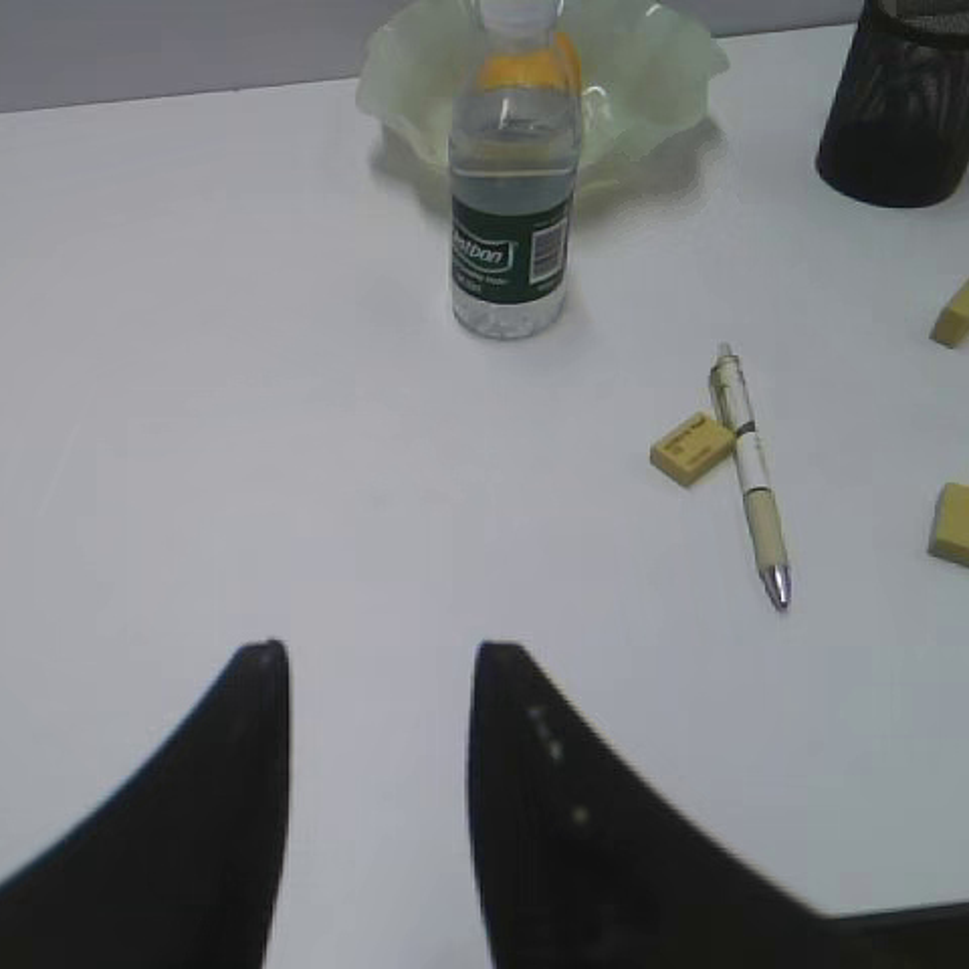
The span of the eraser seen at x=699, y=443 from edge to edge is 0.9in.
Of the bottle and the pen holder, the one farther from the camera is the pen holder.
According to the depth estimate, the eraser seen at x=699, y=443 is 17.3in from the camera.
